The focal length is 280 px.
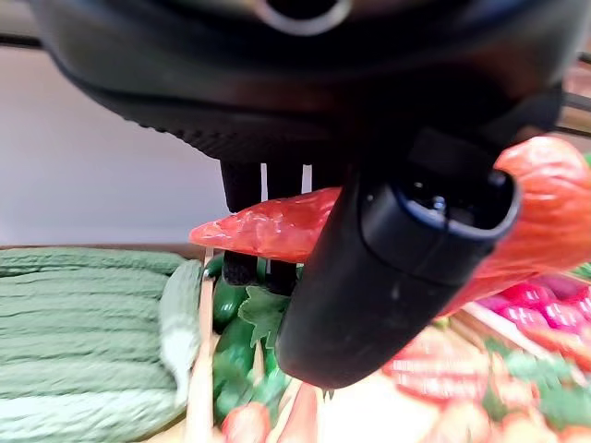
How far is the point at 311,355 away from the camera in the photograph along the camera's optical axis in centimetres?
7.8

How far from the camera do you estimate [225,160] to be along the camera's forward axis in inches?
3.51

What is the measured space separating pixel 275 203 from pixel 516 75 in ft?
0.240

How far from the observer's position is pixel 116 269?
39.6 centimetres

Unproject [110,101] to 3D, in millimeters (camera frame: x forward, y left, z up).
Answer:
(52, 38, 25)

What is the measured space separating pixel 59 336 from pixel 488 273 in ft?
1.168

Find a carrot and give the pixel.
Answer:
(278, 227)

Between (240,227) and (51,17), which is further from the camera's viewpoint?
(240,227)

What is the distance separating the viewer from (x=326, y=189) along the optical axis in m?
0.098

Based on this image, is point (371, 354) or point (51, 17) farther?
point (371, 354)

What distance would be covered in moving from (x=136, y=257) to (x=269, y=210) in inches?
16.74

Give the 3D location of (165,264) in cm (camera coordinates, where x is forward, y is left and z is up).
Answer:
(43.3, 22.5, -4.9)

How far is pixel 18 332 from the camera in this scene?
0.263 metres

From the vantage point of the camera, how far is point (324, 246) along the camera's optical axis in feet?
0.214

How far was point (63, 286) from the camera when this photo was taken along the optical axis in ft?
1.124

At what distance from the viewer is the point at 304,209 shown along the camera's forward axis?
0.095 meters

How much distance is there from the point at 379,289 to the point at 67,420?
10.20 inches

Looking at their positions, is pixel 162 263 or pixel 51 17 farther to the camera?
pixel 162 263
